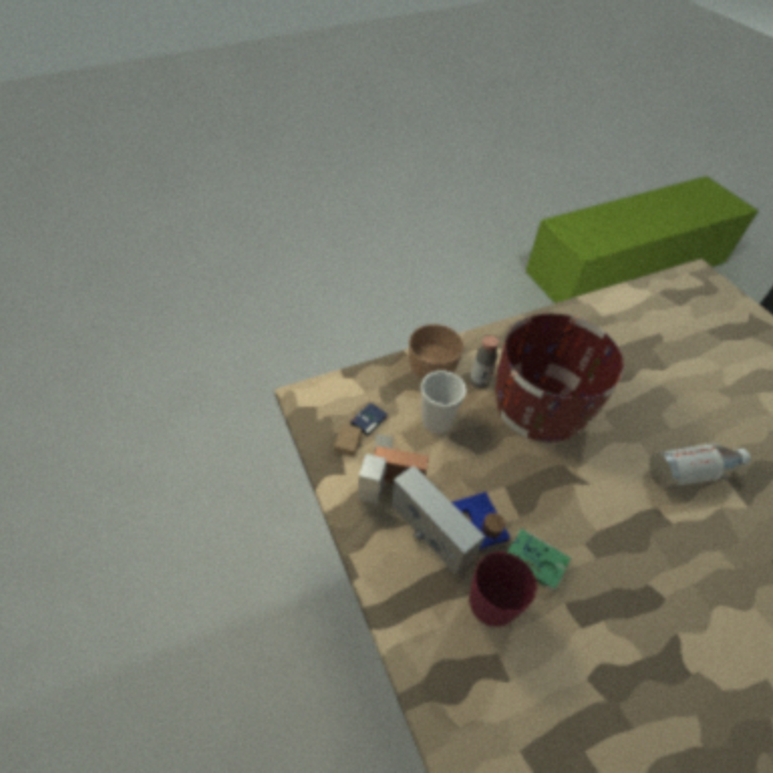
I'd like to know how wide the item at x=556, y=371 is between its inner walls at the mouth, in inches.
8.3
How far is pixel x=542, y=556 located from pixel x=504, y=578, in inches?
3.3
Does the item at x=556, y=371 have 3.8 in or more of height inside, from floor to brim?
Yes.
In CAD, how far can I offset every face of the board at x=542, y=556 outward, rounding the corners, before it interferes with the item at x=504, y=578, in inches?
1.4
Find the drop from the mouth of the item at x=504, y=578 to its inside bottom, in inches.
3.9
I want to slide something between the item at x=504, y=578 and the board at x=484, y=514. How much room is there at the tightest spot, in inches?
1.9
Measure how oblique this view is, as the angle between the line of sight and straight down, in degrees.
39
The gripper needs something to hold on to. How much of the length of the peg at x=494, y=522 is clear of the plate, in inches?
1.1
